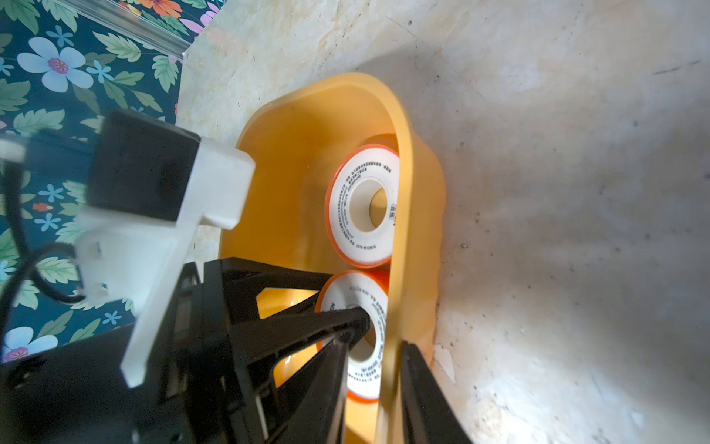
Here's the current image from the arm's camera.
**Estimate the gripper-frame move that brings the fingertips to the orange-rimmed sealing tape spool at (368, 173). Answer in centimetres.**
right: 0.1 / up: 4.3 / forward: 8.3

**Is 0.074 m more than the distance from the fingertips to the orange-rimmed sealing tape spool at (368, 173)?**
No.

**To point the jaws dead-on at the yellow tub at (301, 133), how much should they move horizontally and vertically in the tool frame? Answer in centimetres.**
left: 4.6 / up: 5.8

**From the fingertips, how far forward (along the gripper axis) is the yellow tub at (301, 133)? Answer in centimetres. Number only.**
12.1

